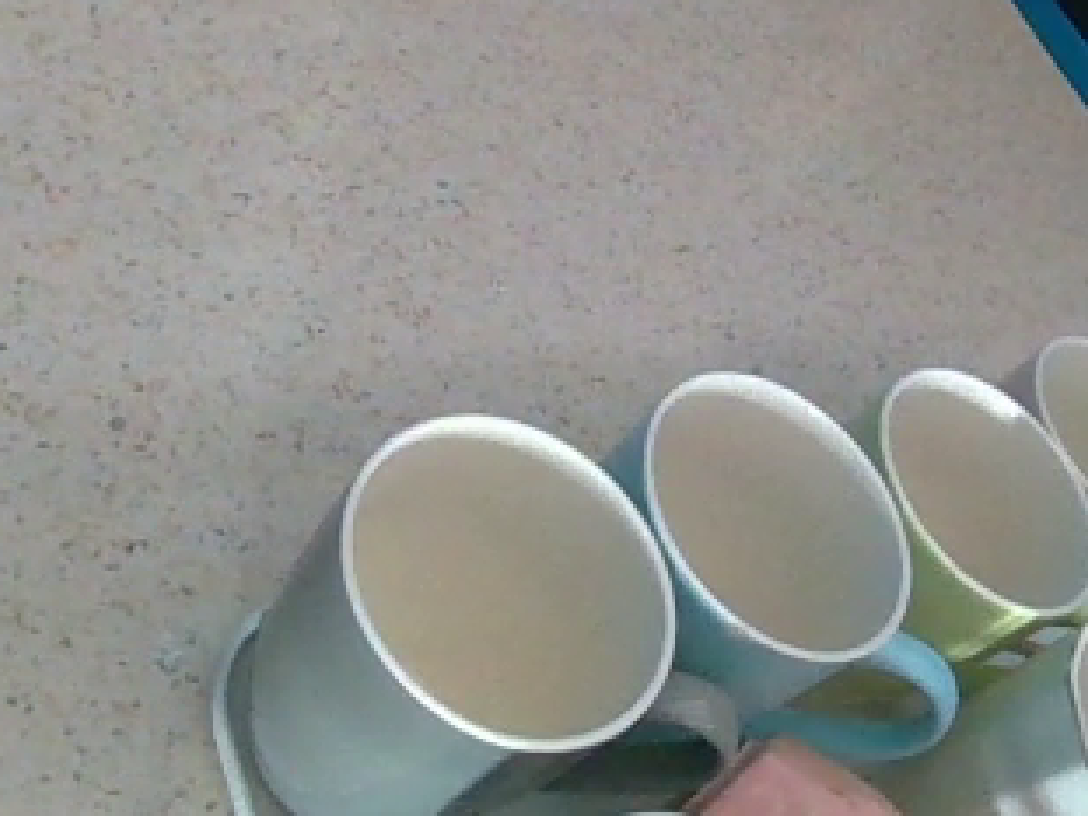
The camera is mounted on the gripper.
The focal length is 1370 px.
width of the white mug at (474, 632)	9.9 centimeters
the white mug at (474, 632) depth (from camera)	33.1 centimeters
